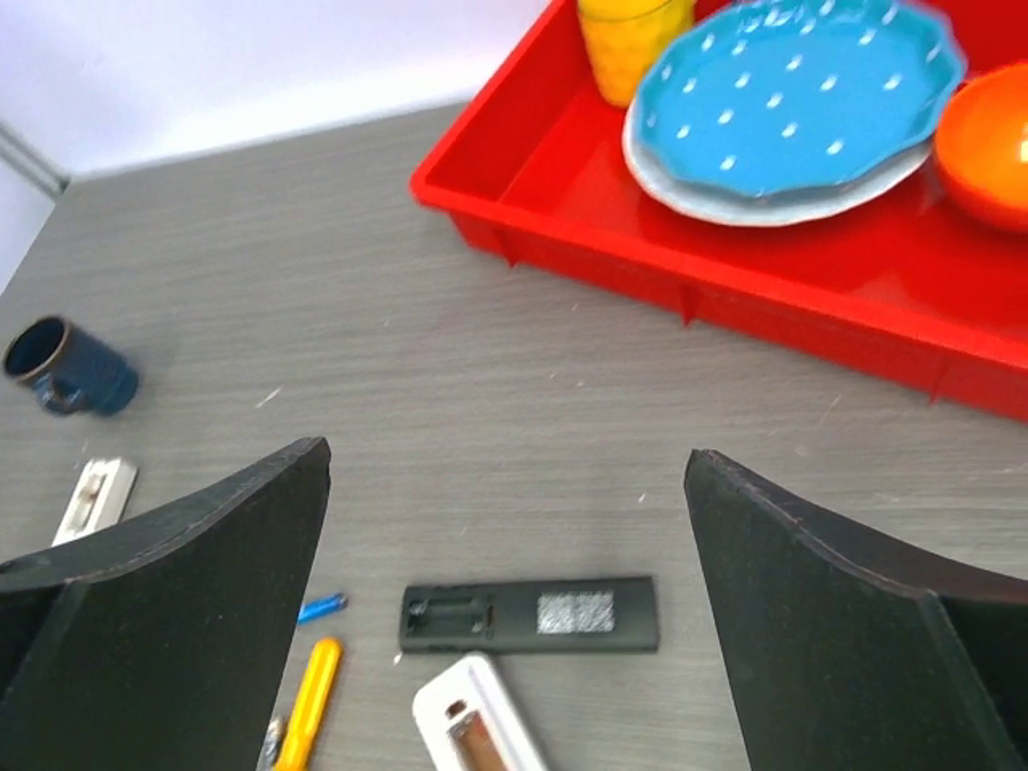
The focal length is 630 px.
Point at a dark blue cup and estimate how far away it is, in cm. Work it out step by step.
Pixel: (73, 373)
Edge pixels: (46, 409), (93, 338)
Apparent span = √((93 - 46)² + (409 - 338)²) = 85 px
Real span ≈ 6.6 cm
Distance from the camera = focal length × real span / apparent span = 630 × 6.6 / 85 = 48.9 cm
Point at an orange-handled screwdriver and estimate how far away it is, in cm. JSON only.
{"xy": [305, 722], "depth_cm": 35.4}
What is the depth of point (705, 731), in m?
0.308
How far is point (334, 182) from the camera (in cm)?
61.8
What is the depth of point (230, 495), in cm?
10.8
